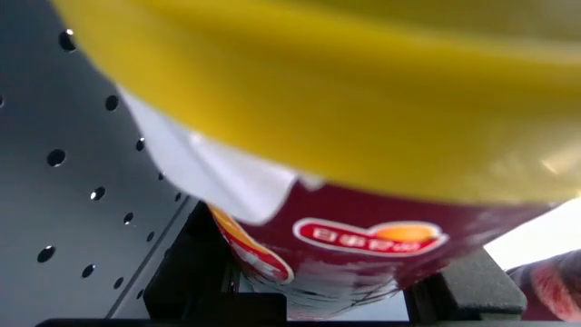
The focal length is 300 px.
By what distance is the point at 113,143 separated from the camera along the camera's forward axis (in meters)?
0.11

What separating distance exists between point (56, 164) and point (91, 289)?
61mm

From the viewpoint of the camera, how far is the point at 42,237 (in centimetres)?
9.2

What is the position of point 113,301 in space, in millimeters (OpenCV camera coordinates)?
(-83, 62, 137)

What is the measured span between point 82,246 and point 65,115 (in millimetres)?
51

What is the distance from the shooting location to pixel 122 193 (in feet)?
0.39

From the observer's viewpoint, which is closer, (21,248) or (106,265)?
(21,248)

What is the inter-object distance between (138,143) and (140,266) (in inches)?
2.64

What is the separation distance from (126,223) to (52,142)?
0.177 feet

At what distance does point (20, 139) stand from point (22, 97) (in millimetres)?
11

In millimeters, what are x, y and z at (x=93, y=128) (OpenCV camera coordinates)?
(-65, -13, 97)

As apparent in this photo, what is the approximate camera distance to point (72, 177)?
95mm

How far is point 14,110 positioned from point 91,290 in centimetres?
8.2

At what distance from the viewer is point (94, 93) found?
0.09m

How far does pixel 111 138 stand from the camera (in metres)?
0.10

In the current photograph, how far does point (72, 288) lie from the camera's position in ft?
0.36

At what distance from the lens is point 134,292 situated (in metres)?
0.15

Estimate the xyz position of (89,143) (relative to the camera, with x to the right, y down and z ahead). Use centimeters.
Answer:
(-6.6, -0.8, 9.7)

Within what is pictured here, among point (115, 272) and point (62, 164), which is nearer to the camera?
point (62, 164)

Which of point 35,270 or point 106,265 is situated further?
point 106,265

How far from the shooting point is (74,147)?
3.65 inches
